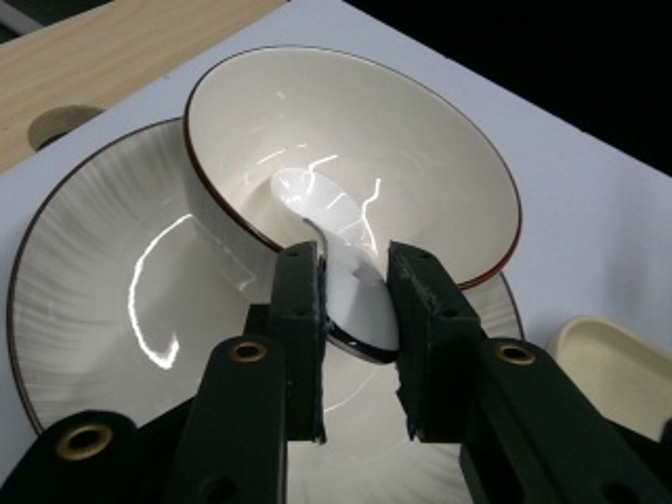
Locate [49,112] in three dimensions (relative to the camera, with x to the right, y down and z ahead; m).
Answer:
(-0.157, -0.077, 0.239)

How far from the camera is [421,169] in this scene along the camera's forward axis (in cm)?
19.0

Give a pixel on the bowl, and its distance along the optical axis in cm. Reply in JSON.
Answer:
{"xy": [362, 135], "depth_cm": 19.4}

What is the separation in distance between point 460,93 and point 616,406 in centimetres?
24.1

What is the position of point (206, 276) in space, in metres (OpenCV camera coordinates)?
(-0.052, 0.010, 0.182)

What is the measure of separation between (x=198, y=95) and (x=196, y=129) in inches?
0.45

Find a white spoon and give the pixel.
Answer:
(341,253)

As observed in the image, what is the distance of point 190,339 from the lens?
162mm

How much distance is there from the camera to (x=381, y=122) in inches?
7.56

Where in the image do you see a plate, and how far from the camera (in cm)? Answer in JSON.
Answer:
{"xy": [110, 305], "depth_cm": 15.7}

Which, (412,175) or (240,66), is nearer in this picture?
(240,66)

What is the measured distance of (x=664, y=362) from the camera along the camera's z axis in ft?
0.750

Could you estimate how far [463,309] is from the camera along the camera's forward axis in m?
0.078

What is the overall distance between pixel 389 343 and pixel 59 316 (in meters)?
0.111

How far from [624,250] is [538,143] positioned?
3.90 inches

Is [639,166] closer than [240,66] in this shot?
No

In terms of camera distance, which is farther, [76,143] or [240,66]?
[76,143]

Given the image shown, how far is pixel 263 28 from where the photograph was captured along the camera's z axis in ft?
1.065

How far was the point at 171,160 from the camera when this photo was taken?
190mm

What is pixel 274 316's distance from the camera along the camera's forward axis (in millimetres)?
74
